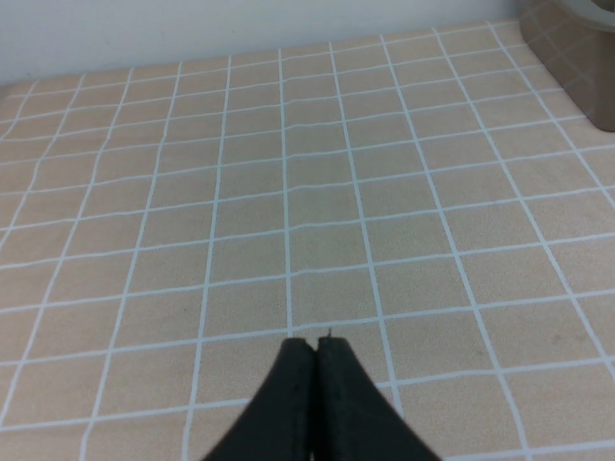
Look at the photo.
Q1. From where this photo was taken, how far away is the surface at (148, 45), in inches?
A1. Roughly 22.0 inches.

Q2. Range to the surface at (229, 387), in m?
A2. Looks like 0.276 meters.

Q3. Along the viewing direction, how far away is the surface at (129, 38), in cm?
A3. Its depth is about 55.3 centimeters.

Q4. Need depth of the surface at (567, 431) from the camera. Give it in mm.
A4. Estimated at 240 millimeters.

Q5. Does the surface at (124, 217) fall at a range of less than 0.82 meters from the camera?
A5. yes

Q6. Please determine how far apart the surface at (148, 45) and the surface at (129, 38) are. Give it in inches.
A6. Around 0.7 inches.

